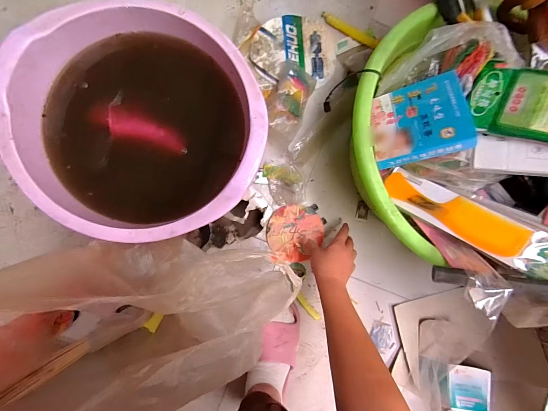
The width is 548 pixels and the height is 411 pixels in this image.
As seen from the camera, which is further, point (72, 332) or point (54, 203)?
point (72, 332)

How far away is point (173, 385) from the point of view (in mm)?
320

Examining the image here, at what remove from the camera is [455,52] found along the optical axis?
1.389 feet

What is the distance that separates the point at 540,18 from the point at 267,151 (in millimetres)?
487

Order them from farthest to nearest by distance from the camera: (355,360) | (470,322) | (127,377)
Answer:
(470,322) > (355,360) > (127,377)

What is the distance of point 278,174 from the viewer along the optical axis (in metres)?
0.604

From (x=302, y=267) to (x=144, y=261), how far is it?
1.084 feet

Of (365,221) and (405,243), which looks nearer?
(405,243)

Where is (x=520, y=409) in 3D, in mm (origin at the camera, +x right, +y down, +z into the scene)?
(496, 409, 546)

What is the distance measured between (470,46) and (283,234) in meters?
0.450

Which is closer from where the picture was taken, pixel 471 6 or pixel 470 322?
pixel 471 6

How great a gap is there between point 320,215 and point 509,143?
1.135 feet

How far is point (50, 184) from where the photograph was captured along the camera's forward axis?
1.357ft

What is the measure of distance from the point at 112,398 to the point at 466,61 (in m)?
0.637

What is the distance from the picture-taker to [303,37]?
0.616 meters

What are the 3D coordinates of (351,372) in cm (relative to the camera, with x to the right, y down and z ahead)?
(9.8, 21.2, 34.4)

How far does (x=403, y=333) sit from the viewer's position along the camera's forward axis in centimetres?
62.3

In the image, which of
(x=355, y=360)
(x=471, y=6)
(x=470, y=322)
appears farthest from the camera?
(x=470, y=322)

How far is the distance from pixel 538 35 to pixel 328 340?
56.3 centimetres

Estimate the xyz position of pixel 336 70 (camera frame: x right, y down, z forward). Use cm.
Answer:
(14.7, -31.7, 63.9)

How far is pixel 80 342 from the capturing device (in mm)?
450

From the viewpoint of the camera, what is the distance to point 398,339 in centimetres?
62.4

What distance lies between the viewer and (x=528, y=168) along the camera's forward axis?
1.246ft
